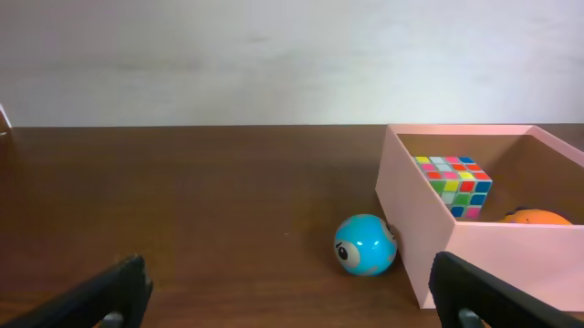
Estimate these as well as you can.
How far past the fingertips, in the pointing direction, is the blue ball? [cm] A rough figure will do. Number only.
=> 14
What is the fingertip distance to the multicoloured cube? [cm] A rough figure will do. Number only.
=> 32
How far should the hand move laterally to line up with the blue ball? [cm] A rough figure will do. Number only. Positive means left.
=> -7
